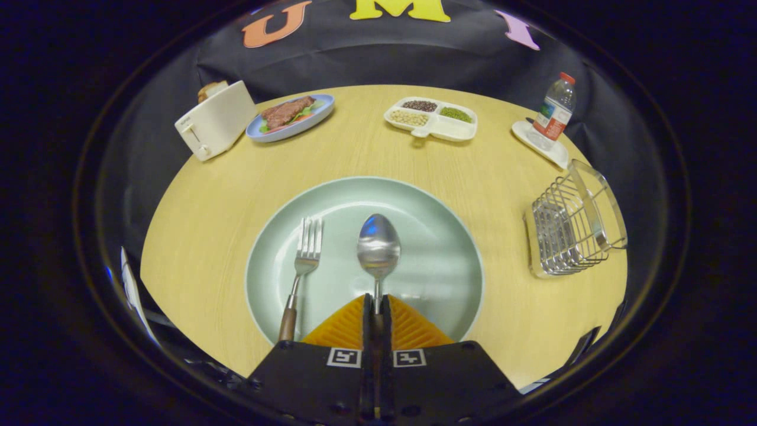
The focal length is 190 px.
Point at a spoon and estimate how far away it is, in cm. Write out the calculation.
Pixel: (378, 249)
Endpoints: (362, 267), (398, 257)
Apparent size = √((398 − 362)² + (267 − 257)²) = 37 px
Real size ≈ 3.1 cm
Distance from the camera = focal length × real size / apparent size = 190 × 3.1 / 37 = 15.9 cm
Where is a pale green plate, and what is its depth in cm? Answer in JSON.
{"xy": [437, 278], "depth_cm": 15.1}
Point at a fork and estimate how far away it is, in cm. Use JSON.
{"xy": [303, 266], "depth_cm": 15.6}
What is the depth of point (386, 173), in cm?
23.0
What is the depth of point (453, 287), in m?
0.144
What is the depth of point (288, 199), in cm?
21.1
